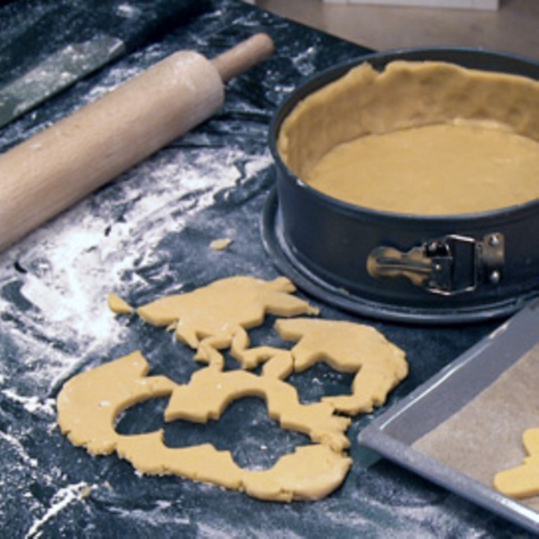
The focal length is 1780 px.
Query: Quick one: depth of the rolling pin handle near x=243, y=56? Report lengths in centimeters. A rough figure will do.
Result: Approximately 149 centimeters.
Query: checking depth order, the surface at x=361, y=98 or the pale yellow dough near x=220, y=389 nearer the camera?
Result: The pale yellow dough near x=220, y=389.
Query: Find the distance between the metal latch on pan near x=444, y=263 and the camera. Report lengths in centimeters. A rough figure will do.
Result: Approximately 117 centimeters.
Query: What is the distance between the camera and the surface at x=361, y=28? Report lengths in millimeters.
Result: Approximately 1872 millimeters.
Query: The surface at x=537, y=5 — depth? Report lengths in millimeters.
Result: Approximately 1881 millimeters.
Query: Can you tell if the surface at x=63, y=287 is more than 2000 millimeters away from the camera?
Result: No.
